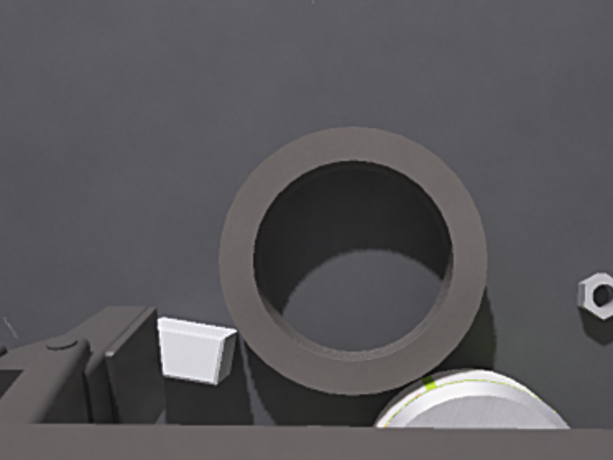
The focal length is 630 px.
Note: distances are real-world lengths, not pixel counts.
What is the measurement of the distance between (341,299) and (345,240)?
25 millimetres

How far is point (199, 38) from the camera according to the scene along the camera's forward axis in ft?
0.895

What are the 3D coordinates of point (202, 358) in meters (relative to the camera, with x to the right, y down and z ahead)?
(-0.038, 0.048, 0.240)

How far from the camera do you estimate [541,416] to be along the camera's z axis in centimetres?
22.0

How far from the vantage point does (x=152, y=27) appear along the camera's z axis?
0.902 feet

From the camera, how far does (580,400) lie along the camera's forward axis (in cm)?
25.2

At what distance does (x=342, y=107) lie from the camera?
0.266 m

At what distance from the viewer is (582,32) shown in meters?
0.259

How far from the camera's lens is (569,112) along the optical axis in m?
0.258

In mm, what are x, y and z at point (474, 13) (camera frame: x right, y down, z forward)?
(71, -91, 264)

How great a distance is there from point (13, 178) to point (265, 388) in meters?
0.136

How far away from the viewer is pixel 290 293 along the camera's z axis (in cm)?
26.5

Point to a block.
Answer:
(196,350)
